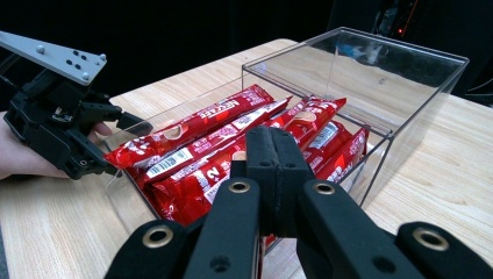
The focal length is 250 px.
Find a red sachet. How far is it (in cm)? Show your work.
Location: (155, 144)
Opposite edges: (184, 118), (193, 138)
Span in pixels = √((193 − 184)² + (138 − 118)²) = 22 px
Actual span ≈ 1.7 cm
Depth = focal length × actual span / span in pixels = 250 × 1.7 / 22 = 19.3 cm
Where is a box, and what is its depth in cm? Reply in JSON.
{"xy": [392, 76], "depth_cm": 32.7}
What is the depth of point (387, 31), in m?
1.645
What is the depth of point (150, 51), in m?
1.095
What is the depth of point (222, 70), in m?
0.497
